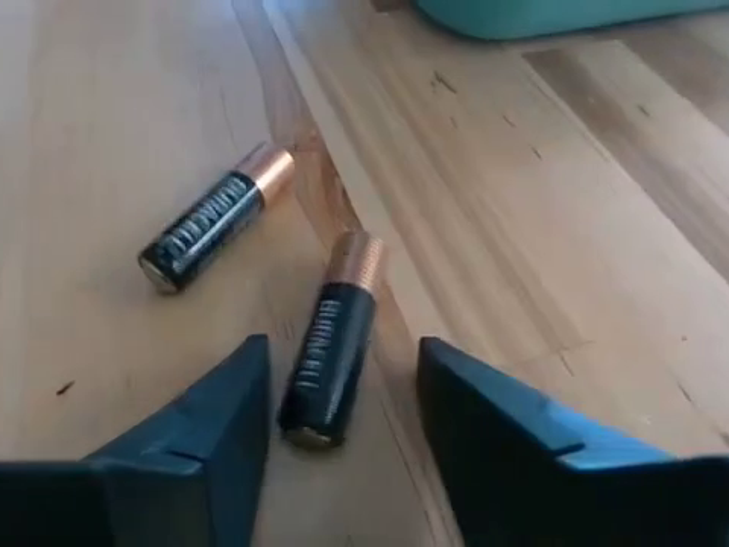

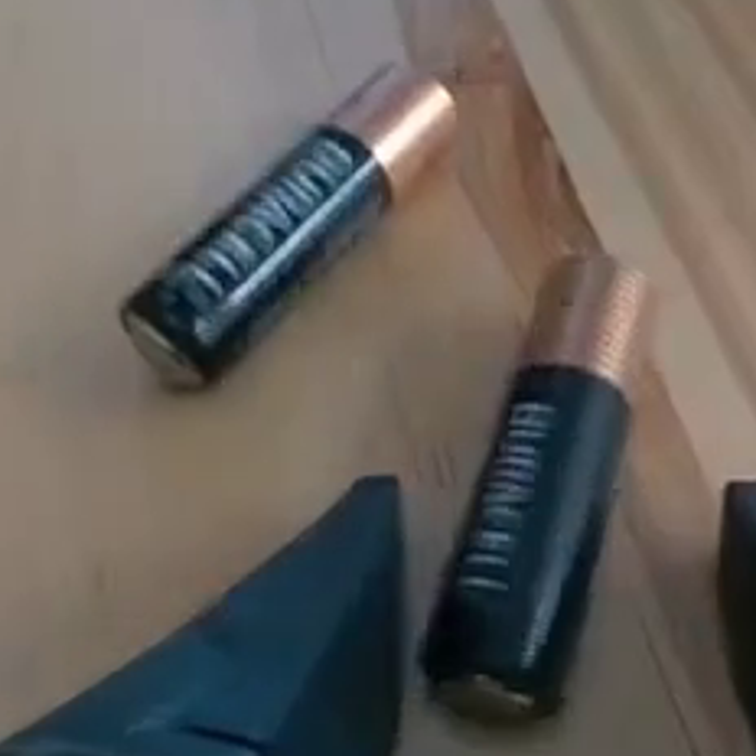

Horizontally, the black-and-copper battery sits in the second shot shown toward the left.
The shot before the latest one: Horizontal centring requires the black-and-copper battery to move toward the right.
